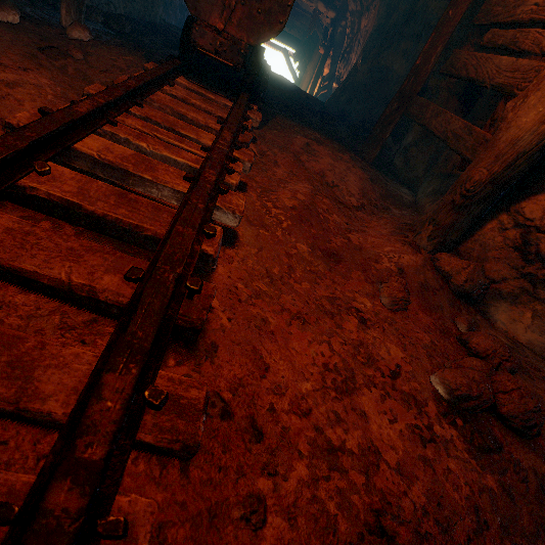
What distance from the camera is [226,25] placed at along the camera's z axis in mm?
2956

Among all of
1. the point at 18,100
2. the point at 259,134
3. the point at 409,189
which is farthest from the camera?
the point at 409,189

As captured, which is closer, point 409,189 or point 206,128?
point 206,128

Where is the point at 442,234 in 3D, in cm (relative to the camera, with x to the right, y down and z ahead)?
(129, -28, 256)

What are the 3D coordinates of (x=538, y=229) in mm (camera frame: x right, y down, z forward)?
(1811, -289, 2321)

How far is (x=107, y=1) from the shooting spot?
571cm

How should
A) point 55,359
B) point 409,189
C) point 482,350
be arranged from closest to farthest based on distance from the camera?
point 55,359 → point 482,350 → point 409,189

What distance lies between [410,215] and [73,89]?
3394mm

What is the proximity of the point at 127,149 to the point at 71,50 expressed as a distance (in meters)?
2.42

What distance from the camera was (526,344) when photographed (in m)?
2.40

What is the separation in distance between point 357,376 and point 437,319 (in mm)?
967

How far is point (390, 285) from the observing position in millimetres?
2093

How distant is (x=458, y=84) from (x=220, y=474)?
5490 millimetres

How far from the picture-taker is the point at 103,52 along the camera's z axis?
351 centimetres

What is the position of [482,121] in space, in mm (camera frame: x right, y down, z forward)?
(2353, -1700, 3848)

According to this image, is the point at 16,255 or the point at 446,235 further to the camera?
the point at 446,235

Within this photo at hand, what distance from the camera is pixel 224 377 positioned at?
44.5 inches

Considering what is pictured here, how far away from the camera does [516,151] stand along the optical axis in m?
2.20

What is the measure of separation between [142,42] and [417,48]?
476cm

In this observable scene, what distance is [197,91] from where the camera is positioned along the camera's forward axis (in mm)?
3188

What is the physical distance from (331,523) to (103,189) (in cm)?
146

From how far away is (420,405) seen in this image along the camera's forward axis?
4.86 ft
